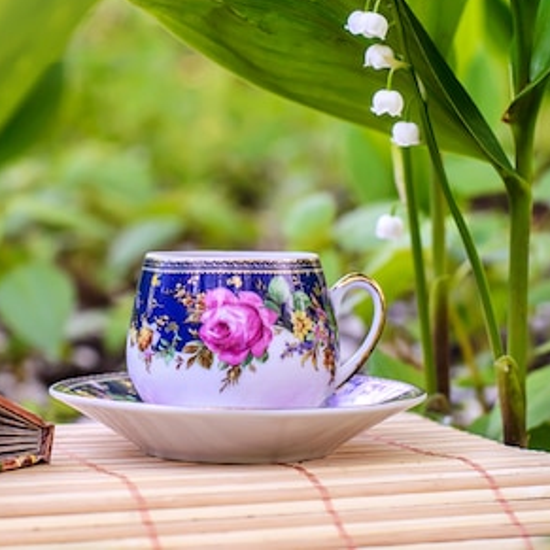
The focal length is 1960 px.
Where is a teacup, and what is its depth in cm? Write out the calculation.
Location: (240, 329)
Edge pixels: (129, 331), (380, 329)
Span in the image = sqrt((380 - 129)^2 + (331 - 329)^2) = 251 px
Actual span: about 7.1 cm
Depth = focal length * actual span / span in the image = 1960 * 7.1 / 251 = 55.4 cm
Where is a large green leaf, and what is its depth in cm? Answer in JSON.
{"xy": [295, 31], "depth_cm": 59.7}
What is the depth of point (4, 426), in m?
0.540
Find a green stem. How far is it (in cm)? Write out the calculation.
Location: (520, 257)
Edge pixels: (513, 443), (528, 95)
Span in the image = sqrt((528 - 513)^2 + (443 - 95)^2) = 348 px
Actual span: about 10.7 cm
Depth = focal length * actual span / span in the image = 1960 * 10.7 / 348 = 60.3 cm
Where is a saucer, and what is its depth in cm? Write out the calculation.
Location: (239, 426)
Edge pixels: (50, 392), (420, 403)
Span in the image = sqrt((420 - 50)^2 + (403 - 392)^2) = 370 px
Actual span: about 10.2 cm
Depth = focal length * actual span / span in the image = 1960 * 10.2 / 370 = 54.0 cm
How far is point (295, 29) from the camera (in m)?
0.597
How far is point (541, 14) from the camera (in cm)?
60.7
